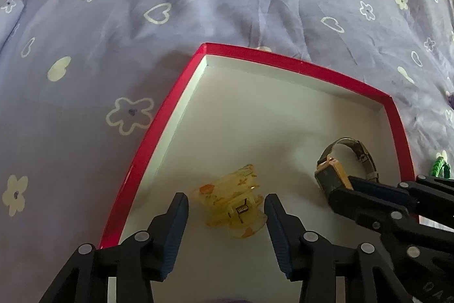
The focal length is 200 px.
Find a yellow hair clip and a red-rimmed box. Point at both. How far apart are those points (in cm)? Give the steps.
Yellow hair clip: pixel (232, 204), depth ≈ 10.8 cm
Red-rimmed box: pixel (154, 141), depth ≈ 12.9 cm
Difference in the image plane ≈ 6.2 cm
Depth difference = 12.9 - 10.8 = 2.1 cm
Distance = sqrt(difference in the image plane^2 + depth difference^2) = sqrt(6.2^2 + 2.1^2) = 6.5 cm
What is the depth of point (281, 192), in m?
0.133
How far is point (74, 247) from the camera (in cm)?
9.8
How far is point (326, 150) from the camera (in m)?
0.140
